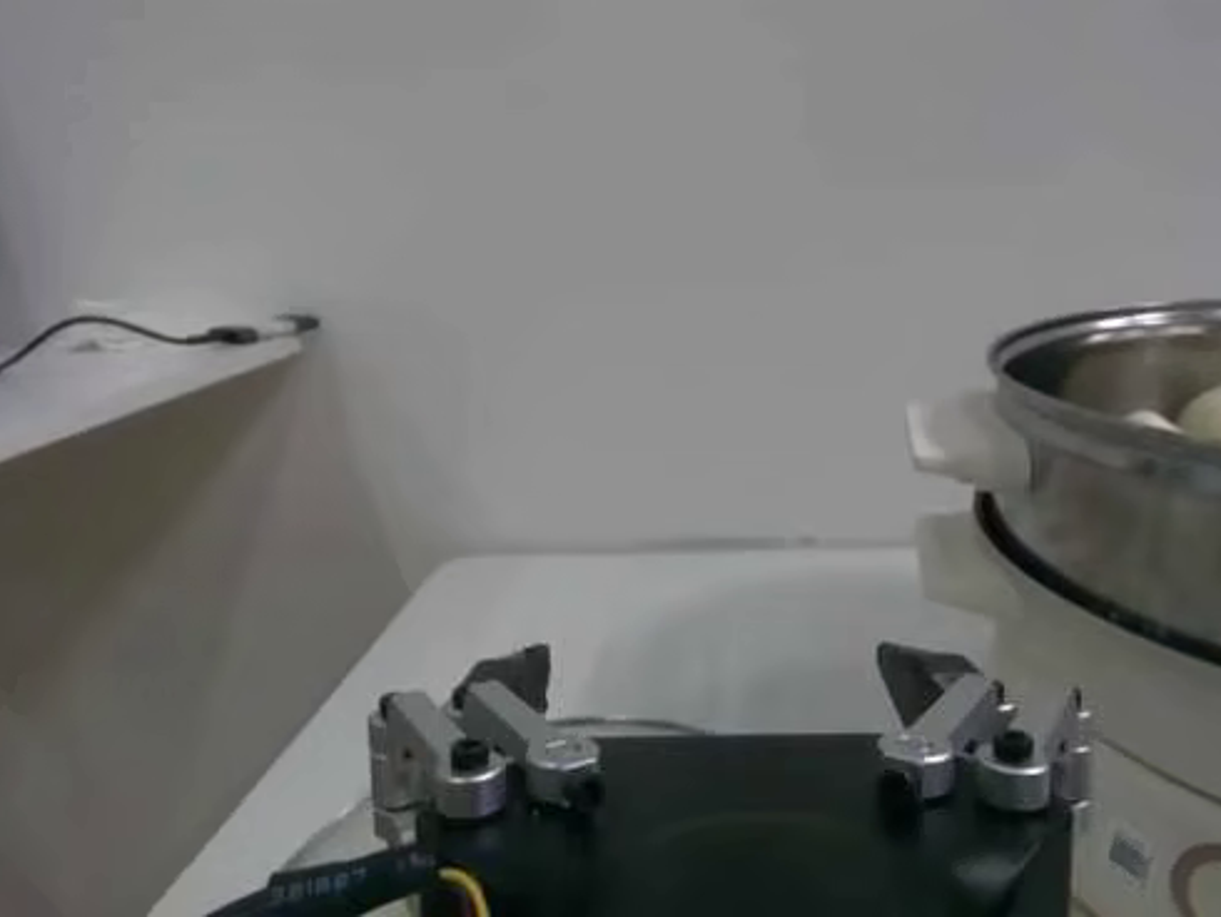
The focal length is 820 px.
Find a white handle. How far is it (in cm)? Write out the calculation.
Pixel: (968, 447)
Edge pixels: (908, 441), (1022, 441)
Size in the image = 1022 - 908 = 114 px
True size ≈ 4.5 cm
Distance = focal length * true size / size in the image = 820 * 4.5 / 114 = 32.4 cm
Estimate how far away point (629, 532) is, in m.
0.717
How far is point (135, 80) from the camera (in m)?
0.648
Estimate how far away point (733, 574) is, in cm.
65.9
